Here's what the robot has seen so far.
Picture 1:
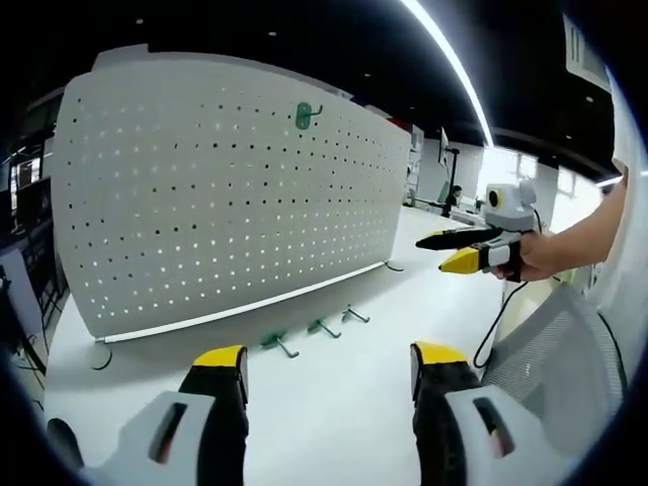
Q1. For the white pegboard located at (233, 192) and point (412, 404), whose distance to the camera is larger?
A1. the white pegboard located at (233, 192)

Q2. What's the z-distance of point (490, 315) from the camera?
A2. 14.8 in

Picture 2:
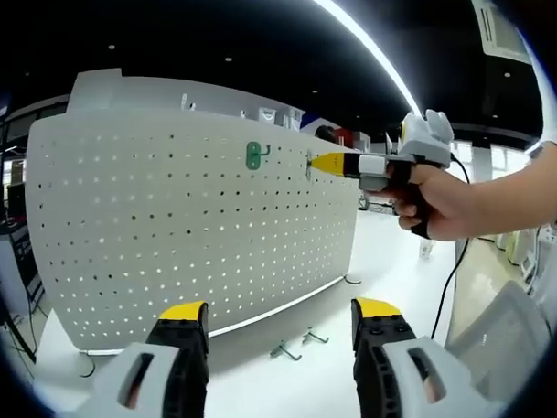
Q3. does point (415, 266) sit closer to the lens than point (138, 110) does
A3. nope

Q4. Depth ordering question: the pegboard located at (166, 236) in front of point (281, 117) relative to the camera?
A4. yep

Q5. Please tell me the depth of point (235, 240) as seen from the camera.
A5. 11.7 in

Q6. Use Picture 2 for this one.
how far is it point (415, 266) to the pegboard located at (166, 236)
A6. 31.0 in

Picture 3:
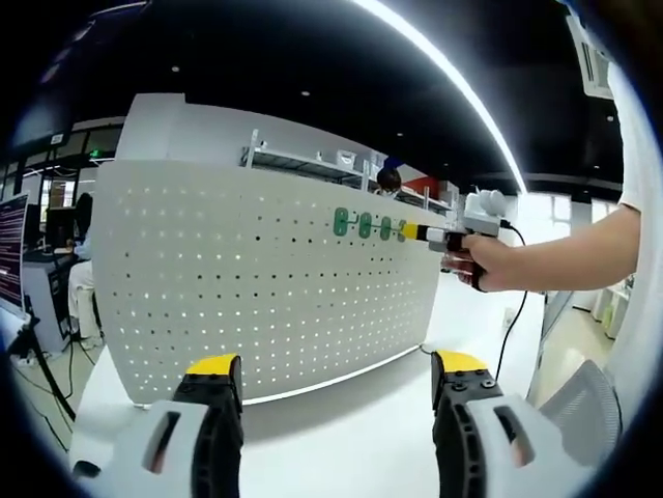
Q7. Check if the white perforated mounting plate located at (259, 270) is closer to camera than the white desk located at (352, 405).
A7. yep

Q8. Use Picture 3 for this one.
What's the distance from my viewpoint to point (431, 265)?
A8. 20.5 in

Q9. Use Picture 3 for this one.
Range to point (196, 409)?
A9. 2.0 in

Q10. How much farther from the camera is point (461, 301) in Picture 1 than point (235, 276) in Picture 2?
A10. 5.1 in

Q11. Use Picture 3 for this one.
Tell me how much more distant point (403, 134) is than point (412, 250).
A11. 101.0 in

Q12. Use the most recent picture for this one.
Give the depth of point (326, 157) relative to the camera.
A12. 119.4 in

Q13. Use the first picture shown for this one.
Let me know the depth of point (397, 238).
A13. 34.5 in

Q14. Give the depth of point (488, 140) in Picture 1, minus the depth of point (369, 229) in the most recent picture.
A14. 125.1 in

